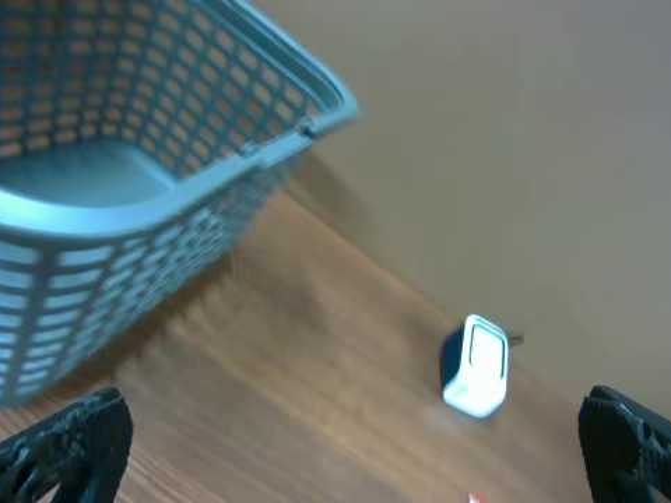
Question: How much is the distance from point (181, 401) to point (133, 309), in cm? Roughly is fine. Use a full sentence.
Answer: The estimated distance from point (133, 309) to point (181, 401) is 12 centimetres.

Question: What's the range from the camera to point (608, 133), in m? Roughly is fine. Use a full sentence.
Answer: From where the picture was taken, point (608, 133) is about 0.62 metres away.

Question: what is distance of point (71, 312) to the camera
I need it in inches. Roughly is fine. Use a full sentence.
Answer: In this image, the depth of point (71, 312) is roughly 11 inches.

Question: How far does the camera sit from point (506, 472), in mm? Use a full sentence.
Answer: Seen from the camera, point (506, 472) lies at a depth of 643 millimetres.

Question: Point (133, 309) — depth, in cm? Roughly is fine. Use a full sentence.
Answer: From where the picture was taken, point (133, 309) is about 40 centimetres away.

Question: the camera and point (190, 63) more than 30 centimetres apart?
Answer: Yes.

